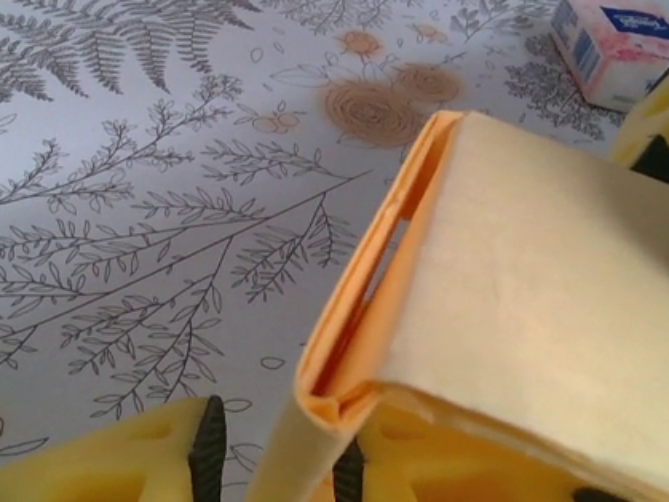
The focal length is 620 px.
Is the box near [618, 42] rightward of where the gripper currently is? Answer yes or no. -> Yes.
In the camera's picture, would you move the gripper up or down to point at the box near [618, 42]? -> Up.
Measured only along the gripper's pointing direction, how far away from the fingertips is the box near [618, 42], in mm? -> ~215 mm.
